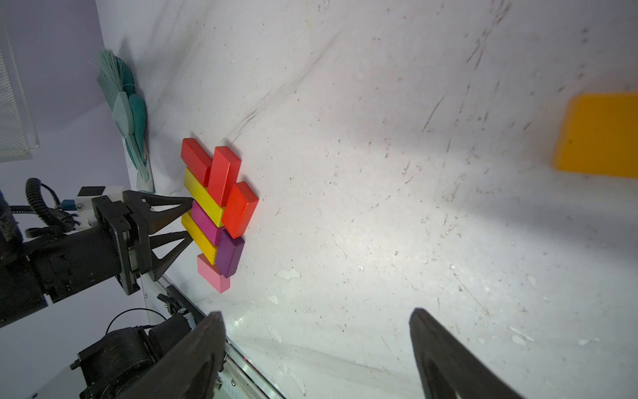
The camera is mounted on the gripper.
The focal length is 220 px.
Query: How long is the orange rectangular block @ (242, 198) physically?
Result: Looks like 6.1 cm.
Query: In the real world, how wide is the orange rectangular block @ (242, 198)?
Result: 3.2 cm or so.
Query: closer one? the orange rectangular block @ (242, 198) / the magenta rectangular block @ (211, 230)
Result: The orange rectangular block.
